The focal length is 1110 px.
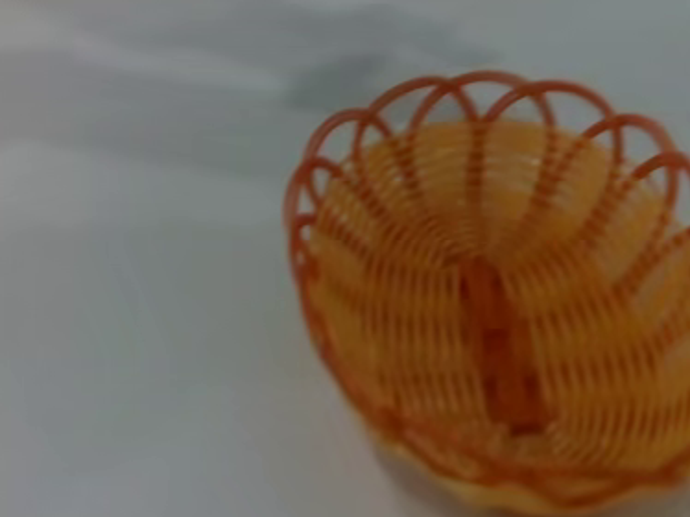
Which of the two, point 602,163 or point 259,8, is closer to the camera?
point 602,163

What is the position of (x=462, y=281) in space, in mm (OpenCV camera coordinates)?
(38, 8, 366)

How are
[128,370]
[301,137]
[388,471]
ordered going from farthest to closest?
[301,137], [128,370], [388,471]

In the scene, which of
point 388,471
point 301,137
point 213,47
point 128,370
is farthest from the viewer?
point 213,47

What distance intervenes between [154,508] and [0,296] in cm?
11.6

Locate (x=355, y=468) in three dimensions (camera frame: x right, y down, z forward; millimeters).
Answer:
(3, 59, 313)

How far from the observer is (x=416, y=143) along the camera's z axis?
0.375 m

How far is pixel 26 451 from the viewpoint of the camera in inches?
12.87

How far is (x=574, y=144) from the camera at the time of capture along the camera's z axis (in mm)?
372

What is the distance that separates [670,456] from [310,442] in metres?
0.100

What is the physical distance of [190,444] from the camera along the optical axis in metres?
0.324

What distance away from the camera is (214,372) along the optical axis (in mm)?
347

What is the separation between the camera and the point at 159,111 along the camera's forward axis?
0.470m

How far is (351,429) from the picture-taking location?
0.325m

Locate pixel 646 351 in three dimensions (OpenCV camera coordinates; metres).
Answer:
(0.089, 0.028, 0.330)

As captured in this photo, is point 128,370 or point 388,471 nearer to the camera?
point 388,471

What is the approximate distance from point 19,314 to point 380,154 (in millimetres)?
133

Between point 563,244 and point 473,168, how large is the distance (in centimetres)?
4.0

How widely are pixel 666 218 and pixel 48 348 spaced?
19.9 centimetres

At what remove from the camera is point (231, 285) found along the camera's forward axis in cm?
38.0

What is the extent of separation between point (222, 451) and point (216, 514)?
23 mm

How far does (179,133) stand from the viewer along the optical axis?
0.456 m

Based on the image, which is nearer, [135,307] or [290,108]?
[135,307]
